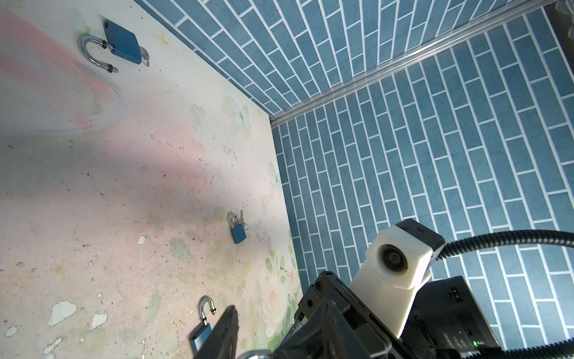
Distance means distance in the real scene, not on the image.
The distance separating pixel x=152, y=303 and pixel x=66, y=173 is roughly 19 cm.
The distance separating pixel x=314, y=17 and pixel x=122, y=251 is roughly 58 cm.
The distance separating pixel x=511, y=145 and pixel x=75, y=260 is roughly 95 cm.
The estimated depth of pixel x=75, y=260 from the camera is 22 cm.
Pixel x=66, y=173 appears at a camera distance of 23 cm.
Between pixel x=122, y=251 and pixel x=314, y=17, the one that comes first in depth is pixel x=122, y=251.
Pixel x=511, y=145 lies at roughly 56 cm from the camera.
